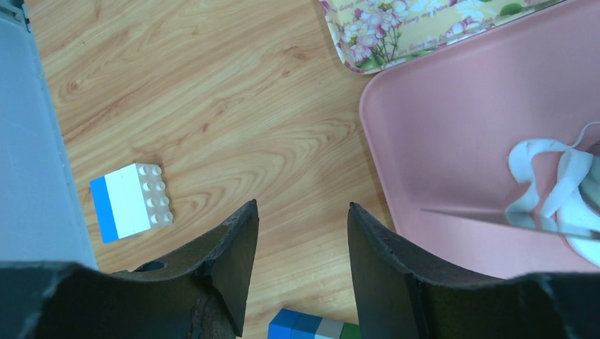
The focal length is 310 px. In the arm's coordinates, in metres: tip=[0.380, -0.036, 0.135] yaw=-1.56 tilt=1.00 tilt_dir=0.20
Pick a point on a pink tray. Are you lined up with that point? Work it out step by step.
Pink tray: pixel (501, 91)
Where the gripper would land, going straight down: (343, 203)
Offset right in the image ≈ 0.125 m
Offset up in the image ≈ 0.089 m
Image right, in the arm's axes = (cos(yaw), sin(yaw)) = (cos(-1.56), sin(-1.56)) = (0.011, -1.000)
Image up, in the arm's axes = (-sin(yaw), cos(yaw)) = (1.000, 0.011)
Move = offset right · image right + offset up · image up = 0.125 · (0.011, -1.000) + 0.089 · (1.000, 0.011) = (0.090, -0.124) m
Target = tip + move = (0.380, -0.036) + (0.090, -0.124) = (0.470, -0.160) m
Distance to move = √(0.090² + (-0.124)²) = 0.153 m
Lined up (within 0.02 m)? 0.153 ≥ 0.02, so no
